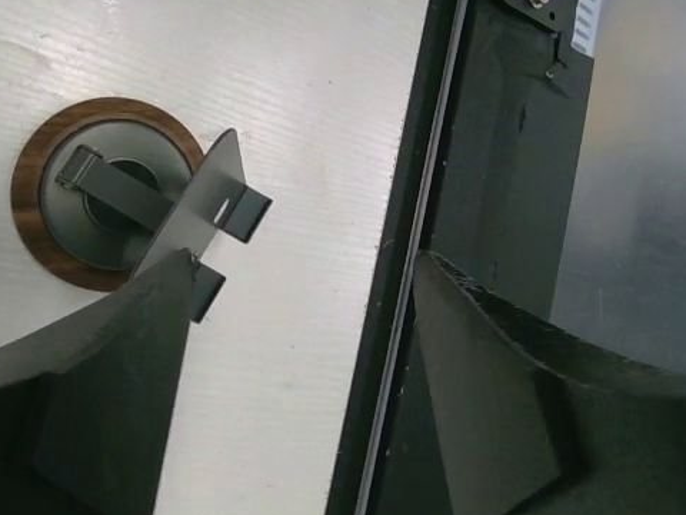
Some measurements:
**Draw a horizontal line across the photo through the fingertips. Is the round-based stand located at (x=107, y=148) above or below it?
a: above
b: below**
a

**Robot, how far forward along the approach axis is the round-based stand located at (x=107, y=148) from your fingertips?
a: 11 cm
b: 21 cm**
a

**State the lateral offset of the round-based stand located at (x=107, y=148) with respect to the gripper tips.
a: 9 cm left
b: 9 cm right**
a

